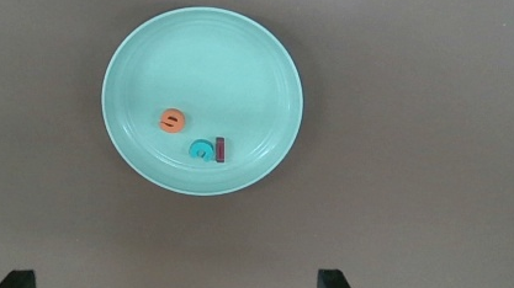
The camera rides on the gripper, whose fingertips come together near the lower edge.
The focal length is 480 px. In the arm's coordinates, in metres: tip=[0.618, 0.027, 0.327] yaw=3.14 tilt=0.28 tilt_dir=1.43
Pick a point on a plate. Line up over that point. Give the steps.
Plate: pixel (206, 63)
Going straight down, the gripper lands at: (210, 44)
Gap right in the image ~ -0.004 m
Gap up in the image ~ -0.019 m
Image right, in the arm's axes = (cos(yaw), sin(yaw)) = (cos(3.14), sin(3.14)) = (-1.000, 0.002)
Image up, in the arm's axes = (-sin(yaw), cos(yaw)) = (-0.002, -1.000)
Move = gap right * image right + gap up * image up = -0.004 * (-1.000, 0.002) + (-0.019) * (-0.002, -1.000) = (0.004, 0.019) m
New position = tip + move = (0.618, 0.027) + (0.004, 0.019) = (0.622, 0.046) m
Length of the move = sqrt(0.004**2 + 0.019**2) = 0.019 m
Already lined up (within 0.02 m)? 0.019 < 0.02, so yes
